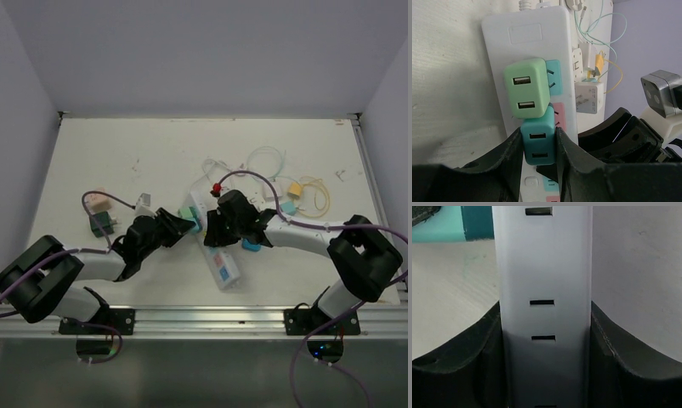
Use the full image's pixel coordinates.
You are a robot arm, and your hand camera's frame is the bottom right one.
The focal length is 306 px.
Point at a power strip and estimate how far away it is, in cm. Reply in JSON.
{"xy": [540, 231], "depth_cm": 8.9}
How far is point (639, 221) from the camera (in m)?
0.150
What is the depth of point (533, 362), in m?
0.102
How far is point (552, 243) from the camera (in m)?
0.090
